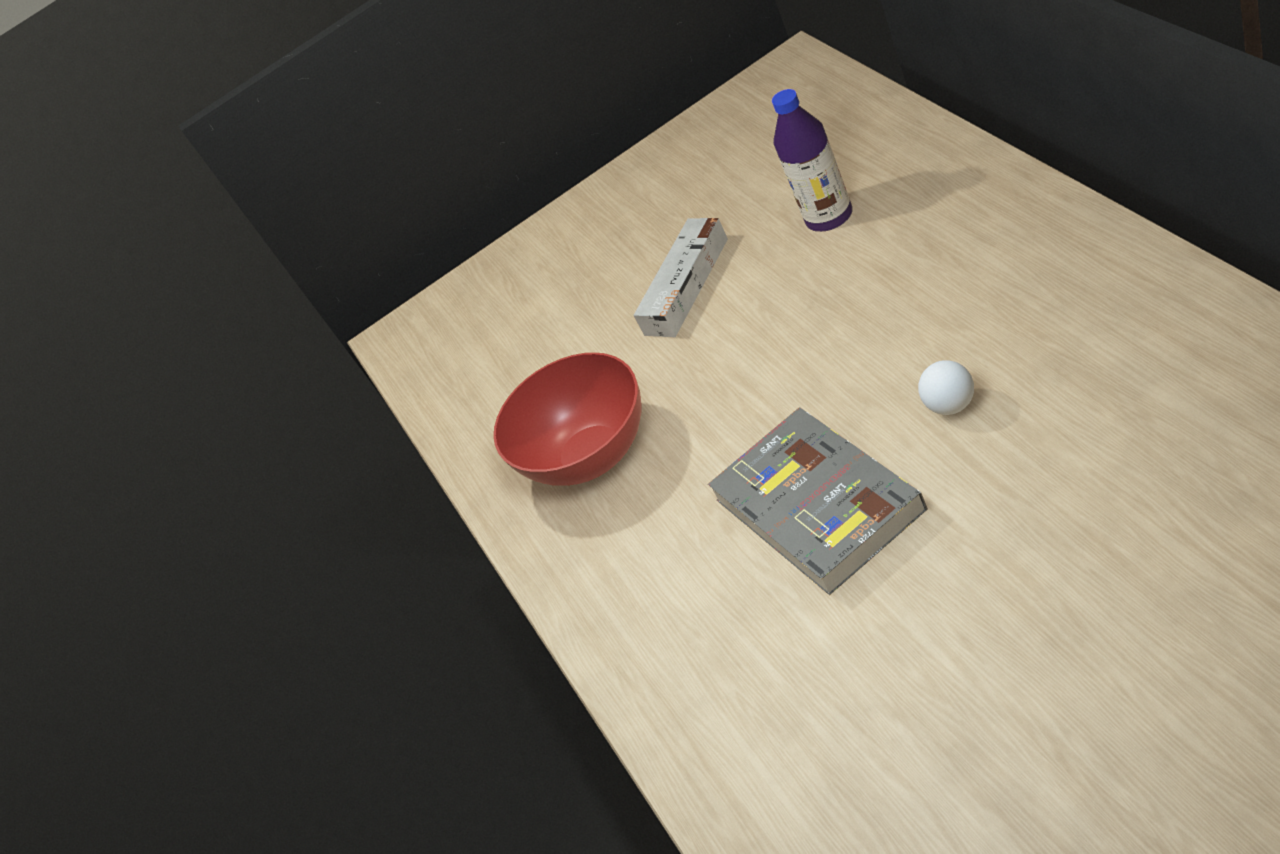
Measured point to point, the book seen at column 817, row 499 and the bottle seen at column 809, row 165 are 0.46 metres apart.
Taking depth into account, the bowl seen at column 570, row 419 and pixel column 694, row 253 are 0.27 metres apart.
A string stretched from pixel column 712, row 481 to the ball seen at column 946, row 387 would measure 0.26 metres.
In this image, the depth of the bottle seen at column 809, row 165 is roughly 1.67 metres.
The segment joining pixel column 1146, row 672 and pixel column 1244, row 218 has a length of 0.70 metres.
